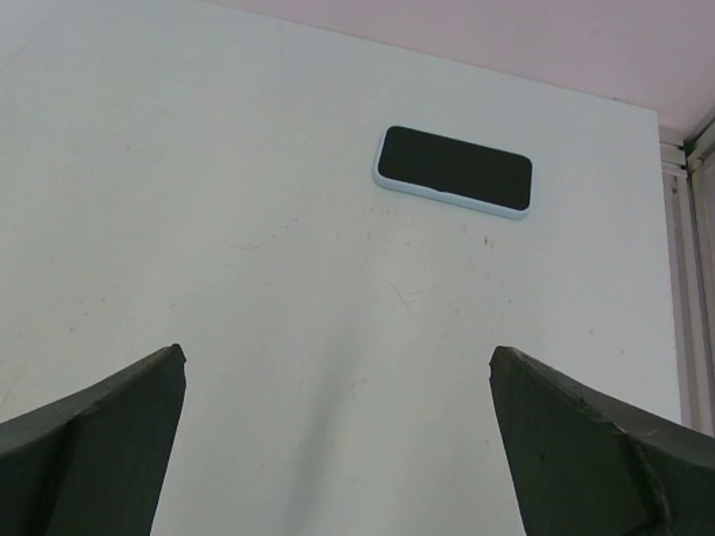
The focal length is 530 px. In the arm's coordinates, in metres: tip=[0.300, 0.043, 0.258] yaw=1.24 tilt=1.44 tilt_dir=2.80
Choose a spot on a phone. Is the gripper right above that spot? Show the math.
Phone: at (423, 165)
Going straight down, the gripper lands at: (309, 508)
Gap right in the picture: about 0.098 m
Gap up in the picture: about 0.299 m
Picture right, in the arm's axes = (cos(yaw), sin(yaw)) = (cos(1.24), sin(1.24)) = (0.325, 0.946)
Picture up, in the arm's axes = (-sin(yaw), cos(yaw)) = (-0.946, 0.325)
Move = gap right * picture right + gap up * picture up = 0.098 * (0.325, 0.946) + 0.299 * (-0.946, 0.325) = (-0.251, 0.190) m
Target = tip + move = (0.300, 0.043) + (-0.251, 0.190) = (0.049, 0.233) m
Distance to move = sqrt((-0.251)^2 + 0.190^2) = 0.315 m
Lined up (within 0.02 m)? 0.315 >= 0.02, so no
